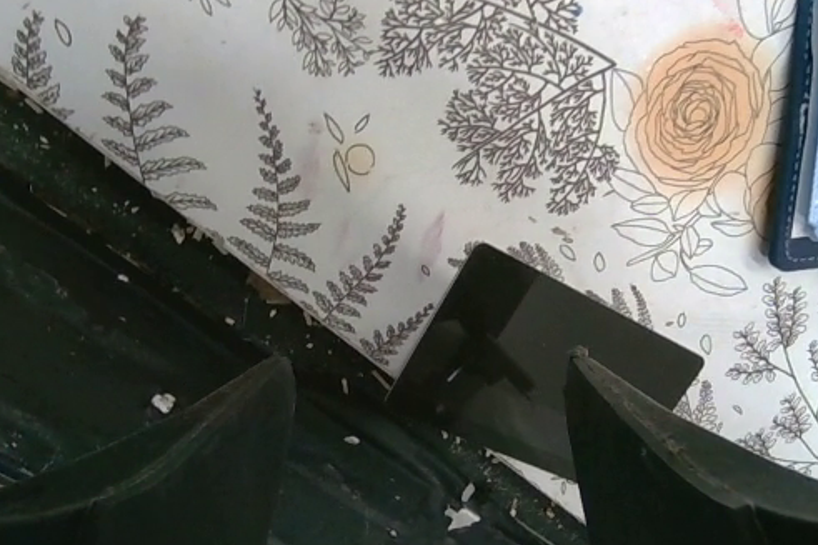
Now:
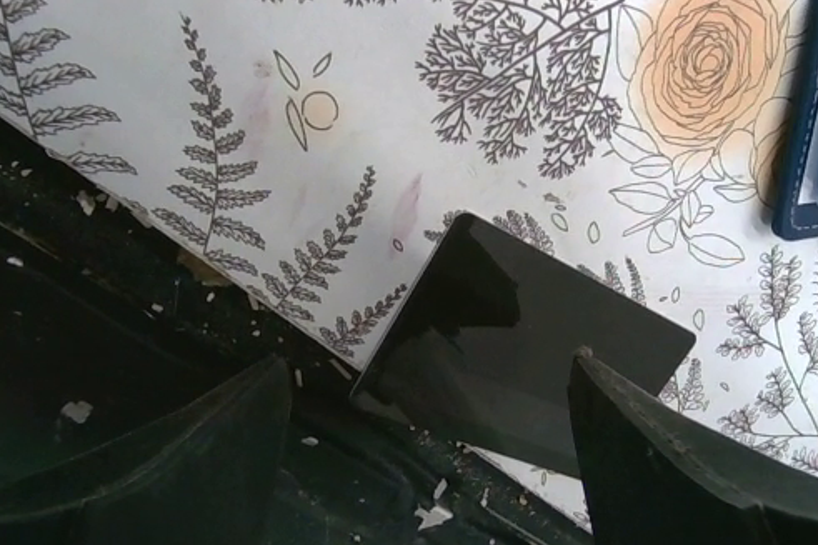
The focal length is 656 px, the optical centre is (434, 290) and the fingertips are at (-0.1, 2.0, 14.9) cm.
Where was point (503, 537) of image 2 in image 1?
out of view
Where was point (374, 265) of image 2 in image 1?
[405, 287]
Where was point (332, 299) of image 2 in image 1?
[370, 314]
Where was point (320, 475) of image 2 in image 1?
[361, 472]
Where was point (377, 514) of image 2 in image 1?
[411, 511]
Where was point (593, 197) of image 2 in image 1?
[597, 231]
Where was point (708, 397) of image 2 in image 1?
[722, 419]
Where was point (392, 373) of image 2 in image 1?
[423, 382]
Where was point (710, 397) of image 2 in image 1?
[724, 419]
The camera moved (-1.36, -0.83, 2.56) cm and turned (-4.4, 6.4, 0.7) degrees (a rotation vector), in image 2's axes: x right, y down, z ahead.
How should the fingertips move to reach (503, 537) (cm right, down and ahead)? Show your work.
In image 1: out of view, so can't triangulate
Estimated depth ≈ 19.9 cm
Right of the camera = (x − centre x) × depth / focal length = (503 − 434) × 19.9 / 656 = 2.1 cm
Down from the camera = (y − centre y) × depth / focal length = (537 − 290) × 19.9 / 656 = 7.5 cm
From the fingertips = (right, down, depth) − fingertips = (2.1, 7.5, 19.9) − (-0.1, 2.0, 14.9) = (2.2, 5.5, 5.0) cm
If I closed now, would that point be between the fingertips? no
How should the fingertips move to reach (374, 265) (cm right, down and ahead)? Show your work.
In image 1: (405, 287)
Lens distortion: small
Without the rotation = (405, 287) rotated by (4.4, -6.4, -0.7) degrees = (330, 237)
Disparity in x = 330 − 374 = -44 px
Pixels from centre = 330 − 434 = -104 px
Depth = (focal length × move right − pixels from centre × move ahead) / disparity = (656 × (-1.36) − (-104) × 2.56) / (-44) = (-892.16 − (-266.24)) / (-44) = -625.92 / (-44) = 14.2 cm
Right of the camera = (x − centre x) × depth / focal length = (374 − 434) × 14.2 / 656 = -1.3 cm
Down from the camera = (y − centre y) × depth / focal length = (265 − 290) × 14.2 / 656 = -0.5 cm
From the fingertips = (right, down, depth) − fingertips = (-1.3, -0.5, 14.2) − (-0.1, 2.0, 14.9) = (-1.2, -2.5, -0.7) cm
If I closed now, would that point be between the fingertips? no
